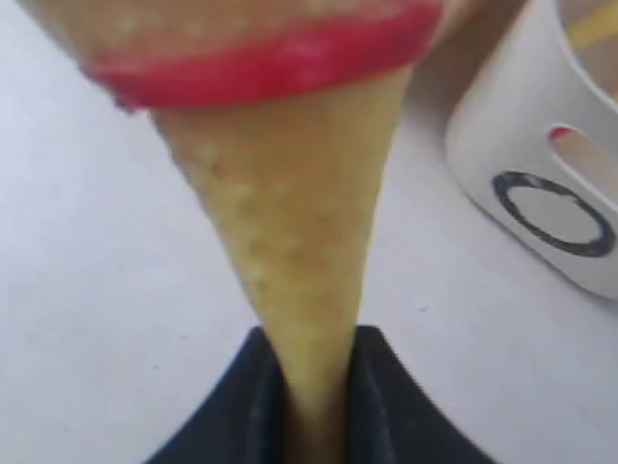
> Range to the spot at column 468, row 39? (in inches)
Around 16.4 in
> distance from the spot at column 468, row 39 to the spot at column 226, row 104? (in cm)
Around 37.9 cm
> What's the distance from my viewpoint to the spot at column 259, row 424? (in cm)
Around 8.5 cm
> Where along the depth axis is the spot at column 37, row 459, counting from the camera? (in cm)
Around 31.6 cm
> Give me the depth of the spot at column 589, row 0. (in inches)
Around 14.1 in
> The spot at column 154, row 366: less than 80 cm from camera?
Yes
